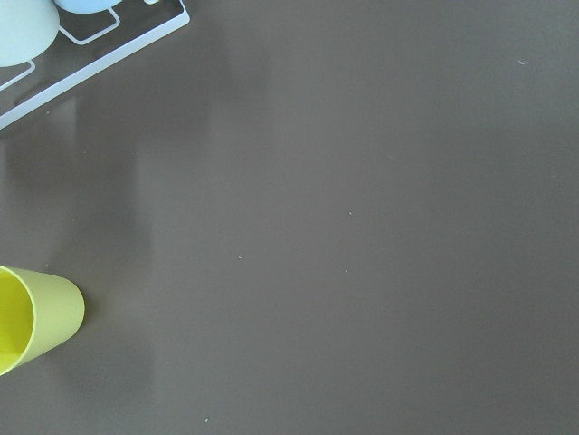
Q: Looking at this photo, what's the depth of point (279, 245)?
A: 35.8cm
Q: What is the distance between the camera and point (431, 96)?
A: 36.6cm
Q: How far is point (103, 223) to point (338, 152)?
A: 21.5cm
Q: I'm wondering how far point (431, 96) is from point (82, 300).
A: 34.8cm
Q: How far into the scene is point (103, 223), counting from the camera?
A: 36.9cm
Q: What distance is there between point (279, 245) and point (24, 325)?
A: 22.3cm
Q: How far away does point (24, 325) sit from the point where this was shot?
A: 35.1cm
